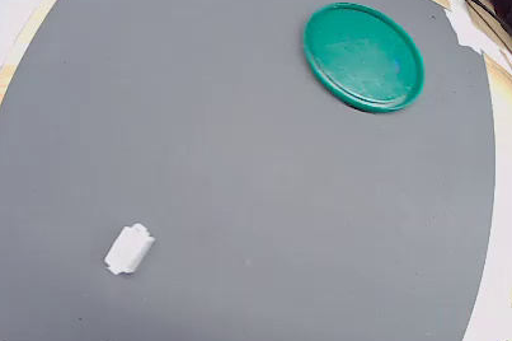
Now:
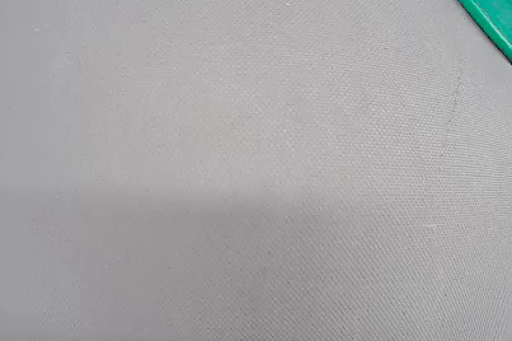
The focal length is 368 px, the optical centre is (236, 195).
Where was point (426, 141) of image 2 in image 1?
[247, 137]
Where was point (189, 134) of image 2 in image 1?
[155, 119]
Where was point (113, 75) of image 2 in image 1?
[136, 93]
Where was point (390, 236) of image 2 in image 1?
[219, 171]
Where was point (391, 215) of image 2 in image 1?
[221, 163]
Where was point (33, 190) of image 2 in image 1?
[92, 126]
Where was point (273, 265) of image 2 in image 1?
[169, 170]
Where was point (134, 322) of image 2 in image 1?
[112, 184]
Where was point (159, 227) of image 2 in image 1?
[135, 148]
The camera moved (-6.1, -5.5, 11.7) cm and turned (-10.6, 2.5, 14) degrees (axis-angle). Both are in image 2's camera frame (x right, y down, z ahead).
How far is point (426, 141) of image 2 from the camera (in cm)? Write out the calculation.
Match in image 1: (247, 137)
Lens distortion: too large to triangulate
Depth ≈ 7.4 cm
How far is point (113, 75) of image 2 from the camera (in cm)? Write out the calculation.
Match in image 1: (136, 93)
Lens distortion: too large to triangulate
Depth ≈ 7.5 cm
